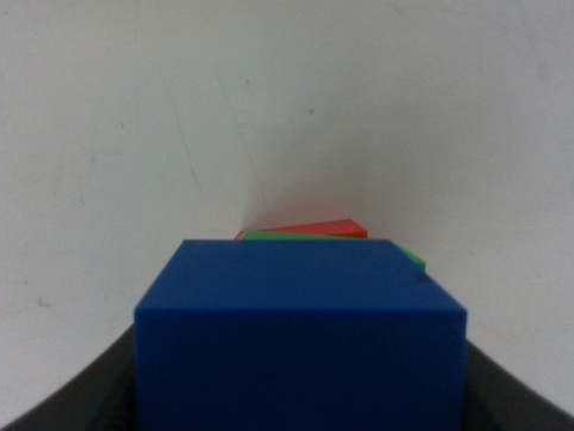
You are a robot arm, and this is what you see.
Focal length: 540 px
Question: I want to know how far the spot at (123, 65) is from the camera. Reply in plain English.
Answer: The scene depth at the spot at (123, 65) is 23.3 centimeters.

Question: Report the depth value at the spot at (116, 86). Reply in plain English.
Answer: The distance between the lens and the spot at (116, 86) is 23.4 centimeters.

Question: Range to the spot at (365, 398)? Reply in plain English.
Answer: The spot at (365, 398) has a depth from the camera of 10.1 centimeters.

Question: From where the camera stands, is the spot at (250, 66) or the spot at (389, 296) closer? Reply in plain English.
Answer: Of the spot at (250, 66) and the spot at (389, 296), the shallower in depth is the spot at (389, 296).

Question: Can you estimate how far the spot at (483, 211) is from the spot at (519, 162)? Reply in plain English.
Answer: Measured point to point, the spot at (519, 162) and the spot at (483, 211) are 2.6 centimeters apart.

